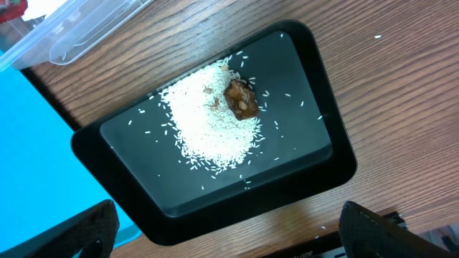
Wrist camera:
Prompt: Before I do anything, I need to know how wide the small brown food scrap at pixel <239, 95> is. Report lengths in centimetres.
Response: Approximately 2.9 centimetres.

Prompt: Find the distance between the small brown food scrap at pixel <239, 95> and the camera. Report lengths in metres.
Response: Somewhere near 0.239 metres.

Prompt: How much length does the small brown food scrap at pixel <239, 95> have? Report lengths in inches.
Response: 1.7 inches or so.

